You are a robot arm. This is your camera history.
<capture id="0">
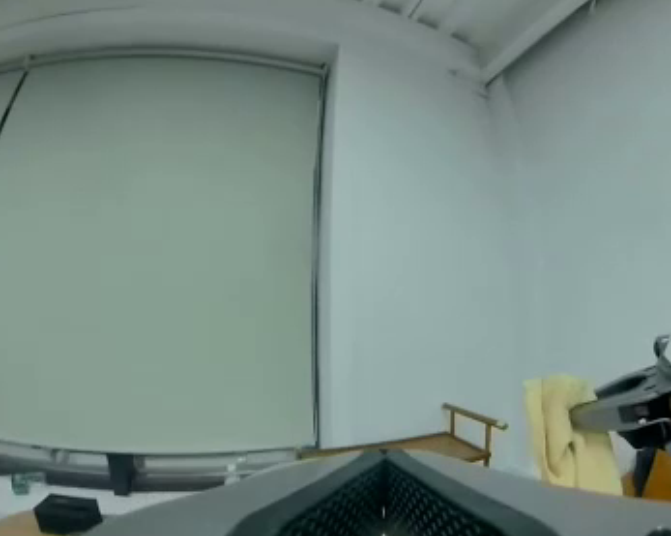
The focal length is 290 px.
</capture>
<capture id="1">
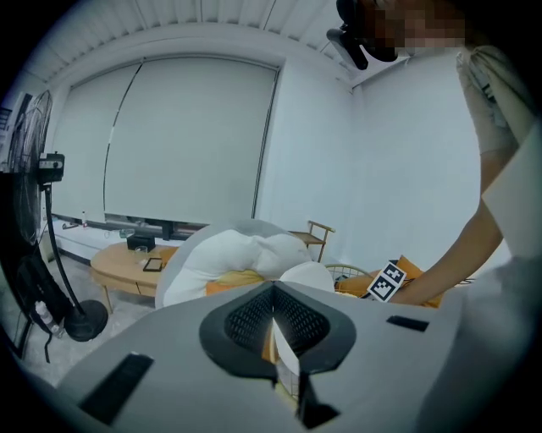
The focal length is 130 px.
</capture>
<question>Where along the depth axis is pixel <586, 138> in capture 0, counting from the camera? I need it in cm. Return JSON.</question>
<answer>{"estimate_cm": 107}</answer>
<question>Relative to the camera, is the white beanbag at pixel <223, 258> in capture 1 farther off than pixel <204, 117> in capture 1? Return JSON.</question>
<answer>{"estimate": false}</answer>
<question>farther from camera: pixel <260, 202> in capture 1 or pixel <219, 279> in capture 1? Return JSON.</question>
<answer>{"estimate": "pixel <260, 202> in capture 1"}</answer>
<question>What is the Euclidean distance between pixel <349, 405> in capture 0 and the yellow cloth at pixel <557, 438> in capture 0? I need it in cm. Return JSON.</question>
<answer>{"estimate_cm": 94}</answer>
